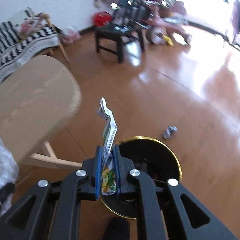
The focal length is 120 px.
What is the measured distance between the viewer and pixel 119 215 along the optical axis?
251 mm

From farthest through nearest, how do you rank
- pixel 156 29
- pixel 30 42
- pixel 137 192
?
pixel 156 29, pixel 30 42, pixel 137 192

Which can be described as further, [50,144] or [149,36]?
[149,36]

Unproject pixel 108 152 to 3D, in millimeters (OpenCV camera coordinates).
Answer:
(-11, 32, 116)

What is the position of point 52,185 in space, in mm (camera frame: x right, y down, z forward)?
(-44, 44, 64)

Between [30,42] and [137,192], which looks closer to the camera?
[137,192]

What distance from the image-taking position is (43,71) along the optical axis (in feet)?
1.038

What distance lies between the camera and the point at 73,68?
1.090 metres

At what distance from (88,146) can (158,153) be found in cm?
39.5

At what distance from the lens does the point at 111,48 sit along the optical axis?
1201mm

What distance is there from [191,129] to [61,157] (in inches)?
29.91

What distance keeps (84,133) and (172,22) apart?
1.513 m

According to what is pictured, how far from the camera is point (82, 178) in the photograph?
0.070 meters

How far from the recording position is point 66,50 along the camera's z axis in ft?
4.693

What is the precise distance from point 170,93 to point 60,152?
0.793 metres

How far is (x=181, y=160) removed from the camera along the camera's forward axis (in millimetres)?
549

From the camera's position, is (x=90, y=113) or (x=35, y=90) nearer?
(x=35, y=90)

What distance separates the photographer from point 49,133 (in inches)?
7.81

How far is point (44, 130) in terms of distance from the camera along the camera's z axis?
19.4 cm

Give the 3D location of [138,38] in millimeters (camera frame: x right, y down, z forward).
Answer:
(189, -765, 982)

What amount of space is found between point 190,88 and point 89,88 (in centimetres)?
76.5

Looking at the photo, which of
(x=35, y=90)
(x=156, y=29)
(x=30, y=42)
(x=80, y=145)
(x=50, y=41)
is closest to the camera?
(x=35, y=90)

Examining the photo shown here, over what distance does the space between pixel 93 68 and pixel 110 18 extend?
4.576 ft
